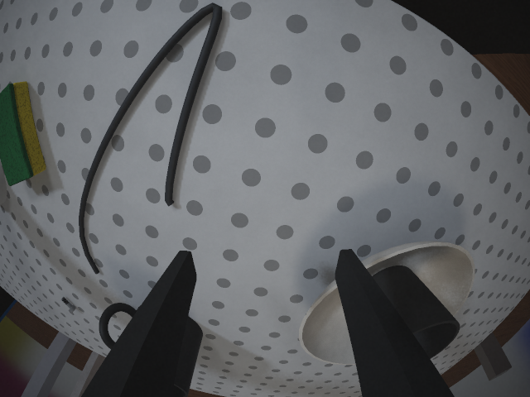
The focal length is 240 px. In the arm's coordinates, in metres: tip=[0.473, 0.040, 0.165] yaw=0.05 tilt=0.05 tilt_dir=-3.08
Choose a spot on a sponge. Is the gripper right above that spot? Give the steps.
Sponge: at (18, 135)
Where the gripper would land: (269, 193)
Error right in the image ≈ -0.227 m
Error up in the image ≈ 0.070 m
Image right, in the arm's axes = (cos(yaw), sin(yaw)) = (cos(0.05), sin(0.05)) = (0.999, 0.050)
Image up, in the arm's axes = (-sin(yaw), cos(yaw)) = (-0.050, 0.999)
Move = error right * image right + error up * image up = -0.227 * (0.999, 0.050) + 0.070 * (-0.050, 0.999) = (-0.230, 0.059) m
Goal = tip + move = (0.473, 0.040) + (-0.230, 0.059) = (0.243, 0.099) m
Length of the move = sqrt((-0.230)^2 + 0.059^2) = 0.237 m
Lined up (within 0.02 m)? 0.237 >= 0.02, so no
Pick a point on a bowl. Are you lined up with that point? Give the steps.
Bowl: at (426, 263)
Where the gripper would land: (269, 193)
Error right in the image ≈ 0.151 m
Error up in the image ≈ -0.068 m
Image right, in the arm's axes = (cos(yaw), sin(yaw)) = (cos(0.05), sin(0.05)) = (0.999, 0.050)
Image up, in the arm's axes = (-sin(yaw), cos(yaw)) = (-0.050, 0.999)
Move = error right * image right + error up * image up = 0.151 * (0.999, 0.050) + (-0.068) * (-0.050, 0.999) = (0.154, -0.060) m
Goal = tip + move = (0.473, 0.040) + (0.154, -0.060) = (0.627, -0.020) m
Length of the move = sqrt(0.154^2 + (-0.060)^2) = 0.165 m
Lined up (within 0.02 m)? 0.165 >= 0.02, so no
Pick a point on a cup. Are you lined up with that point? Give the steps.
Cup: at (418, 308)
Where the gripper would land: (269, 193)
Error right in the image ≈ 0.107 m
Error up in the image ≈ -0.057 m
Image right, in the arm's axes = (cos(yaw), sin(yaw)) = (cos(0.05), sin(0.05)) = (0.999, 0.050)
Image up, in the arm's axes = (-sin(yaw), cos(yaw)) = (-0.050, 0.999)
Move = error right * image right + error up * image up = 0.107 * (0.999, 0.050) + (-0.057) * (-0.050, 0.999) = (0.110, -0.052) m
Goal = tip + move = (0.473, 0.040) + (0.110, -0.052) = (0.583, -0.012) m
Length of the move = sqrt(0.110^2 + (-0.052)^2) = 0.122 m
Lined up (within 0.02 m)? 0.122 >= 0.02, so no
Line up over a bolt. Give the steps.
Bolt: at (69, 304)
Where the gripper would land: (269, 193)
Error right in the image ≈ -0.315 m
Error up in the image ≈ -0.190 m
Image right, in the arm's axes = (cos(yaw), sin(yaw)) = (cos(0.05), sin(0.05)) = (0.999, 0.050)
Image up, in the arm's axes = (-sin(yaw), cos(yaw)) = (-0.050, 0.999)
Move = error right * image right + error up * image up = -0.315 * (0.999, 0.050) + (-0.190) * (-0.050, 0.999) = (-0.305, -0.206) m
Goal = tip + move = (0.473, 0.040) + (-0.305, -0.206) = (0.168, -0.166) m
Length of the move = sqrt((-0.305)^2 + (-0.206)^2) = 0.368 m
Lined up before moving (within 0.02 m)? 0.368 >= 0.02, so no
